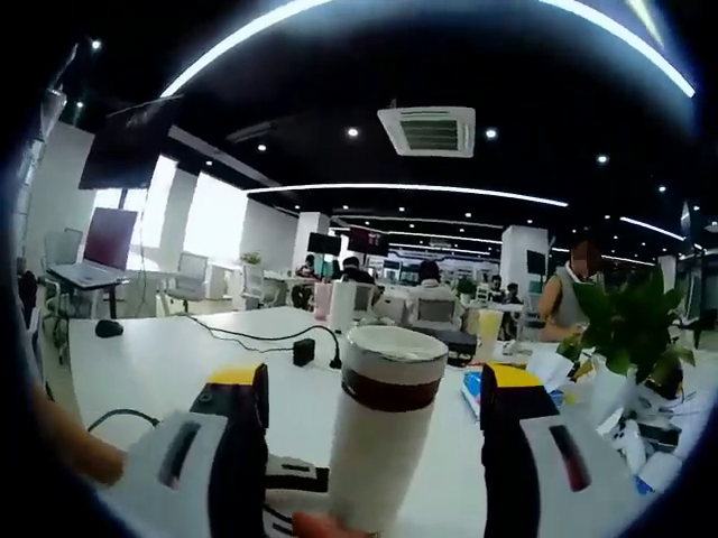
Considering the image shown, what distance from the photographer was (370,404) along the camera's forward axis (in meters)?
0.102

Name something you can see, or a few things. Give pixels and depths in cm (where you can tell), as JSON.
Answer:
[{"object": "green plant", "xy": [634, 325]}, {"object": "adapter", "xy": [303, 351], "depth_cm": 55.8}]

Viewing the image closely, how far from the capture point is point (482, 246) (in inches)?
219.45

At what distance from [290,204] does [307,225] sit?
0.857 m

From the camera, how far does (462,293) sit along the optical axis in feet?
9.723

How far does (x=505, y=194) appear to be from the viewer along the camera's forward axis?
3883mm

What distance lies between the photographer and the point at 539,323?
0.569 m

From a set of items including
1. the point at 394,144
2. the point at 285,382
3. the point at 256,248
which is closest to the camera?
the point at 285,382

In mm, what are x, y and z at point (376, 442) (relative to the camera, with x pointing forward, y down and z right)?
(98, 95, 2)

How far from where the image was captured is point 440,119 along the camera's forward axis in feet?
6.690

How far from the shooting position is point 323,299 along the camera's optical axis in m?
1.117

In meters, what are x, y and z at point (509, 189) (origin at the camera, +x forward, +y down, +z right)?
(3.845, -1.384, 2.652)

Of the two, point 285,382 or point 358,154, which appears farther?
point 358,154

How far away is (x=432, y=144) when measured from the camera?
8.313 ft

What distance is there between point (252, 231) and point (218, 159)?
82.17 inches

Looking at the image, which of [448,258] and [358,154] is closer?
[358,154]

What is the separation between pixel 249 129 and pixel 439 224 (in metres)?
4.658

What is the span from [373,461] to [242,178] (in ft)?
19.044
